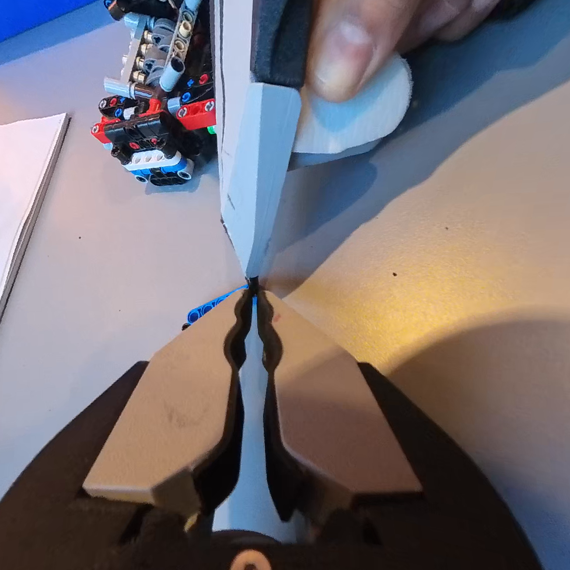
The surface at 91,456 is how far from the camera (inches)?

2.5 in

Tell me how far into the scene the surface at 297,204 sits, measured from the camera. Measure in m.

0.170 m

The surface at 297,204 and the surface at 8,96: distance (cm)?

33.0 cm

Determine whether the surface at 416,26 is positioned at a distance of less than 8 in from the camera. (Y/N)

Y

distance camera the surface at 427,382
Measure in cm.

12.5 cm

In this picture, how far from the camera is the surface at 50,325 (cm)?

20.9 cm

